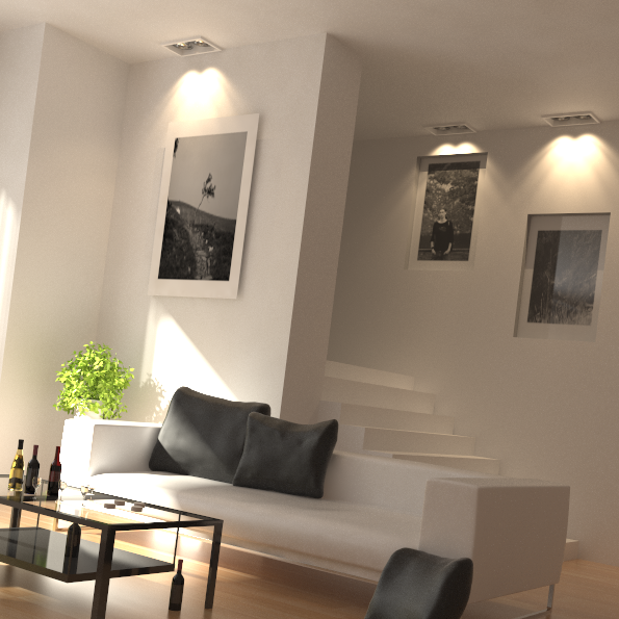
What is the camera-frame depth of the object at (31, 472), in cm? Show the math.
Opposite edges: (35, 444), (30, 494)
True size across the view ≈ 24.8 cm
Apparent size = √((35 - 30)² + (494 - 444)²) = 50 px
Focal length ≈ 920 px
Distance from the camera = focal length × true size / apparent size = 920 × 24.8 / 50 = 456.3 cm
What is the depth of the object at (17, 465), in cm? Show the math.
Opposite edges: (20, 439), (15, 492)
True size across the view ≈ 26.5 cm
Apparent size = √((20 - 15)² + (492 - 439)²) = 53 px
Distance from the camera = focal length × true size / apparent size = 920 × 26.5 / 53 = 460.0 cm
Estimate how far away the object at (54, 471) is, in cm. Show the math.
Opposite edges: (58, 446), (53, 497)
True size across the view ≈ 25.6 cm
Apparent size = √((58 - 53)² + (497 - 446)²) = 51 px
Distance from the camera = focal length × true size / apparent size = 920 × 25.6 / 51 = 461.8 cm
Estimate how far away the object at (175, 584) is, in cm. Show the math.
Opposite edges: (181, 559), (175, 610)
True size across the view ≈ 24.2 cm
Apparent size = √((181 - 175)² + (610 - 559)²) = 51 px
Distance from the camera = focal length × true size / apparent size = 920 × 24.2 / 51 = 436.5 cm
